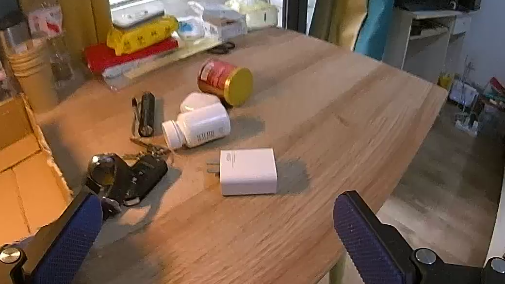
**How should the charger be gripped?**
By its body, avoiding the metal prongs.

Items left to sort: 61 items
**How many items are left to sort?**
61 items.

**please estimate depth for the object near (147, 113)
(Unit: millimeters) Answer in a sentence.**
The range from the camera to the object near (147, 113) is 411 mm.

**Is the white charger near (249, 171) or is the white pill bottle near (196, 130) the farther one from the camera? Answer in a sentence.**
Checking the white charger near (249, 171) against the white pill bottle near (196, 130), the farther from the camera turns out to be the white pill bottle.

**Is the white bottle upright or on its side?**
The white bottle is lying on its side.

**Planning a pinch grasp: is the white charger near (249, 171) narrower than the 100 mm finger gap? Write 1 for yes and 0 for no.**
1

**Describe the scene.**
A wooden table holds a white charger, a white bottle, a red and gold container, keys and other small items. A cardboard box sits at the left edge, and more clutter is at the back of the table. The gripper's two fingers show at the bottom, and a white desk stands in the background.

